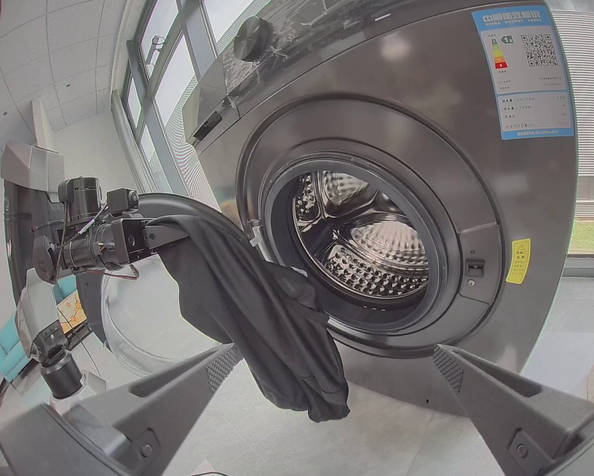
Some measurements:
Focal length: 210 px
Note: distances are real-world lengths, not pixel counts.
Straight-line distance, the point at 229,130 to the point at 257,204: 13.7cm.
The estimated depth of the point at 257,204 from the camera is 39.3cm.
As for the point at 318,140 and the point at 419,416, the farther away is the point at 419,416.
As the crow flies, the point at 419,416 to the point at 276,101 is 71.5cm.
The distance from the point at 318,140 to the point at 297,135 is 3.2cm.
